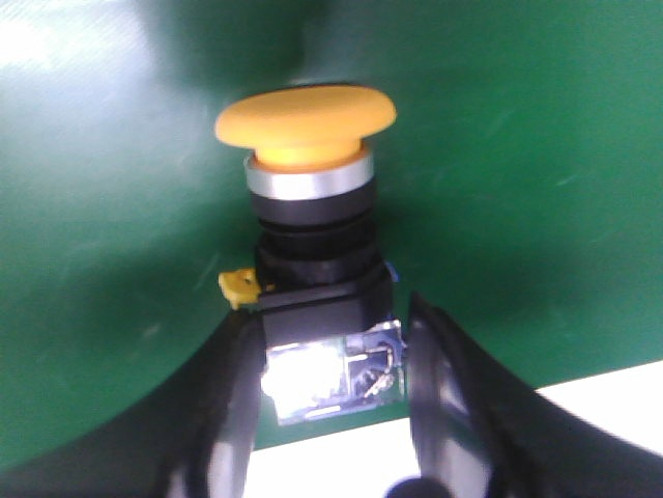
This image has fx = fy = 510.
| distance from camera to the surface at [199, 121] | 12 cm |
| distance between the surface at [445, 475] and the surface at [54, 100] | 12 cm |
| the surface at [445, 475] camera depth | 9 cm |
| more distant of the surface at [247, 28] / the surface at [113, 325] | the surface at [113, 325] |
